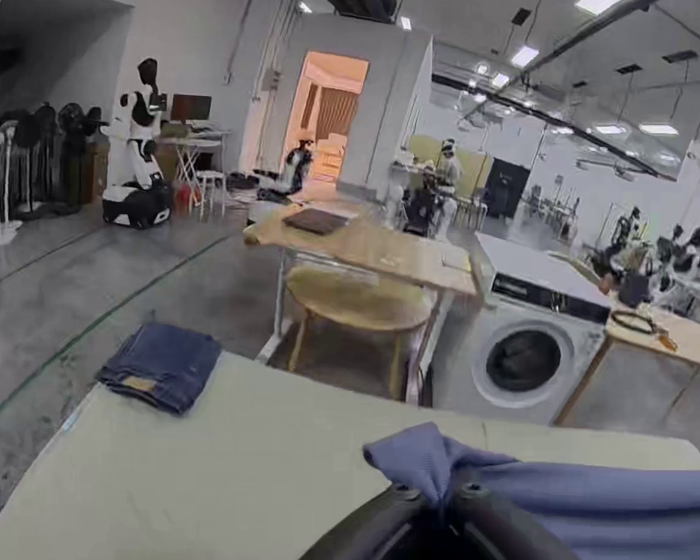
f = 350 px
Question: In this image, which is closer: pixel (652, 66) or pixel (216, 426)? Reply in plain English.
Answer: I'd say pixel (216, 426).

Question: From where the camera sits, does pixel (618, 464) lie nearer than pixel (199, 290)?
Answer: Yes

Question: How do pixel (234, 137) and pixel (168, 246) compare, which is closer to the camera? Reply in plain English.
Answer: Pixel (168, 246) sits closer.

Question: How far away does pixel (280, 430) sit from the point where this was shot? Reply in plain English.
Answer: Roughly 0.75 m from the viewpoint.

